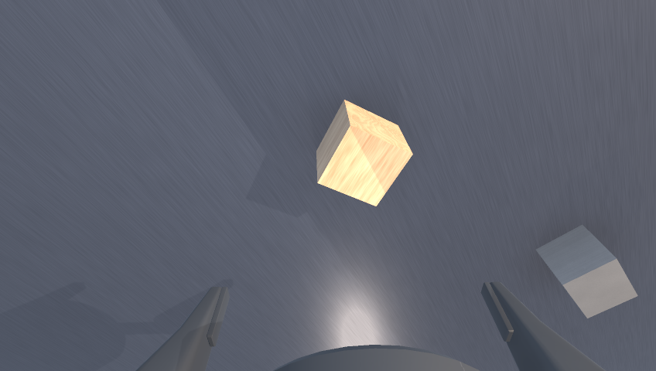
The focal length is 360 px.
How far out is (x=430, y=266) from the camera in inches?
12.00

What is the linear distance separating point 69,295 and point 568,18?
416 mm

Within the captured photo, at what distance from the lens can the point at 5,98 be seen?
0.696 ft

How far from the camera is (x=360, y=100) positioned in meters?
0.22

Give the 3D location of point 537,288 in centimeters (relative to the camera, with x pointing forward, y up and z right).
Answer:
(32.7, -9.4, 19.1)

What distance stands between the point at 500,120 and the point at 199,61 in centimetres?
19.1

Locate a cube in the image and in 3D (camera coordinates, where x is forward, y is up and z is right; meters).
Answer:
[361, 154], at (0.198, 0.017, 0.019)

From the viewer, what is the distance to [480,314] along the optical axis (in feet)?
1.13

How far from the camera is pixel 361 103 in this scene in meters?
0.22

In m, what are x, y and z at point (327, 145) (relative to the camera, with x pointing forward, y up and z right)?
(0.217, 0.024, 0.000)

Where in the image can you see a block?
(587, 271)

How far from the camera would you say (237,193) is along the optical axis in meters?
0.26

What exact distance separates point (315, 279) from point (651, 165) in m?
0.27

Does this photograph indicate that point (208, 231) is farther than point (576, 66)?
Yes

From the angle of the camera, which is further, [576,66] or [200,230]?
[200,230]

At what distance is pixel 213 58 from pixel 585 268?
295 millimetres

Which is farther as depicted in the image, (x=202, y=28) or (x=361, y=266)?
(x=361, y=266)

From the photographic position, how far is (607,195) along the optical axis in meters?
0.27

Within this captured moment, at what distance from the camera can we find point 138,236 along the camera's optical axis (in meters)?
0.27
